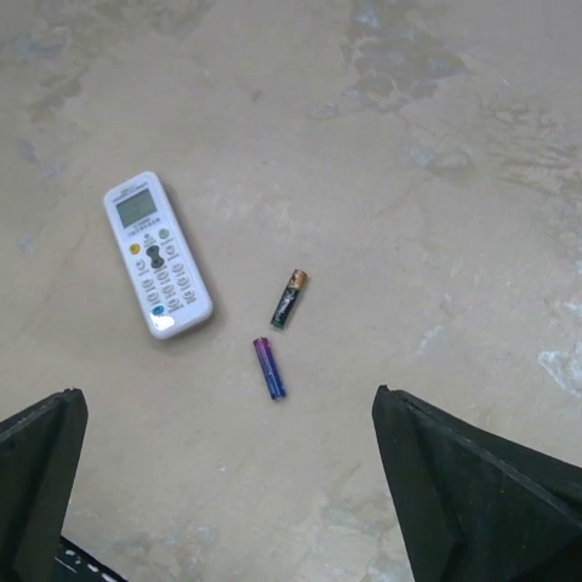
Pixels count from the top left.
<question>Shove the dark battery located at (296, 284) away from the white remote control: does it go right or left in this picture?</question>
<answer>right</answer>
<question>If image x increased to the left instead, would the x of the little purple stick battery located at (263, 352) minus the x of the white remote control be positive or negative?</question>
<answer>negative</answer>
